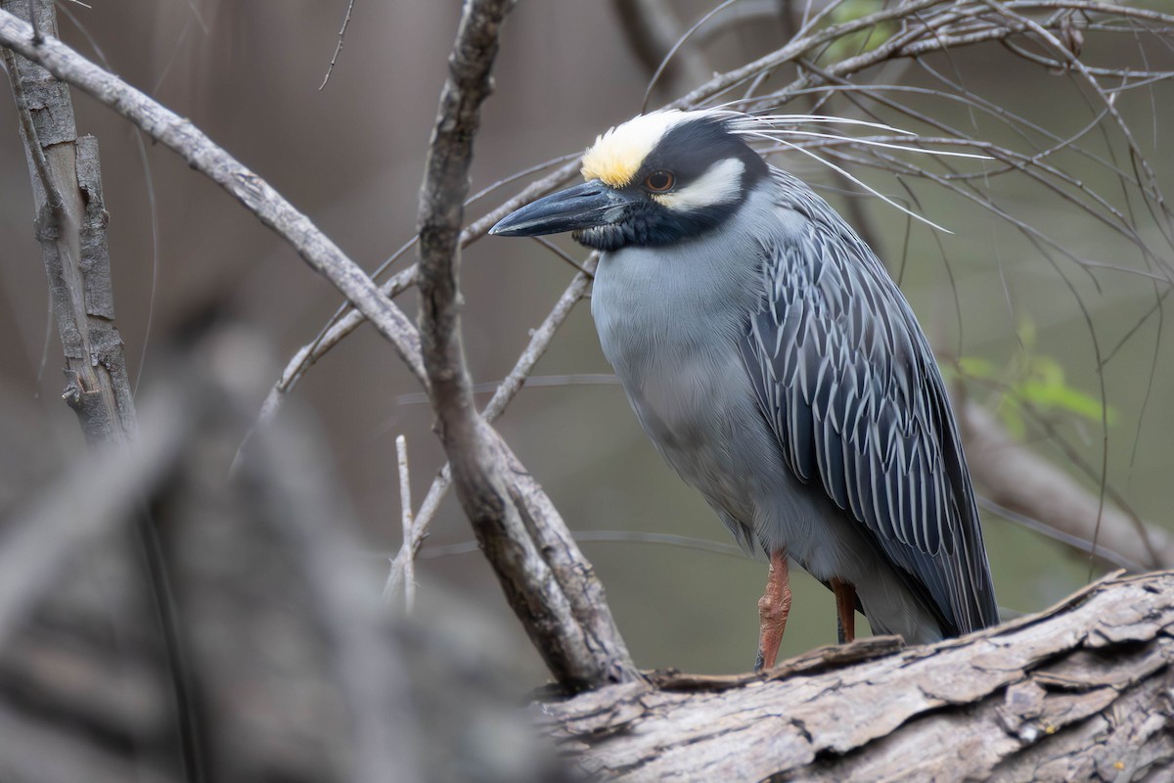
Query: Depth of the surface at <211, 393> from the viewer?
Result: It's about 40.6 cm away.
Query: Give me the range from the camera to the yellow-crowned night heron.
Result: Roughly 82.7 cm.
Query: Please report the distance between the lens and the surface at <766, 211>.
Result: Looks like 85.4 cm.
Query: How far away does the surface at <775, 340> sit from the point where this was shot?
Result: Maybe 83.1 cm.
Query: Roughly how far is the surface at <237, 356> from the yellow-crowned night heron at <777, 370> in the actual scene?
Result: Around 46.7 cm, point to point.
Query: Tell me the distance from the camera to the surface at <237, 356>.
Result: Roughly 40.7 cm.
